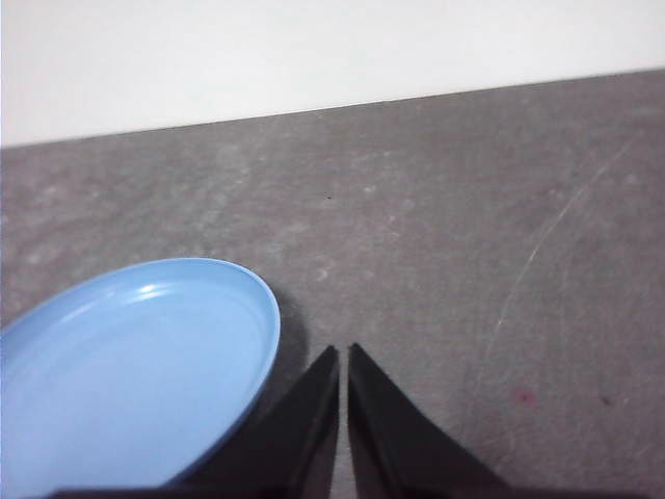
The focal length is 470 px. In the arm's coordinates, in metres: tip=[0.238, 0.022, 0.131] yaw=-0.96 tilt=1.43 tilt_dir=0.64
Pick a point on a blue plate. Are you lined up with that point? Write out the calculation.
Blue plate: pixel (132, 371)
Spot straight below the gripper: below the picture
Gap right in the picture ≈ -0.157 m
Gap up in the picture ≈ 0.130 m
Picture right, in the arm's axes = (cos(yaw), sin(yaw)) = (cos(-0.96), sin(-0.96)) = (0.574, -0.819)
Picture up, in the arm's axes = (-sin(yaw), cos(yaw)) = (0.819, 0.574)
Move = gap right × picture right + gap up × picture up = -0.157 × (0.574, -0.819) + 0.130 × (0.819, 0.574) = (0.016, 0.203) m
Target = tip + move = (0.238, 0.022) + (0.016, 0.203) = (0.254, 0.225) m
Length of the move = √(0.016² + 0.203²) = 0.204 m
Lined up (within 0.02 m)? 0.204 ≥ 0.02, so no
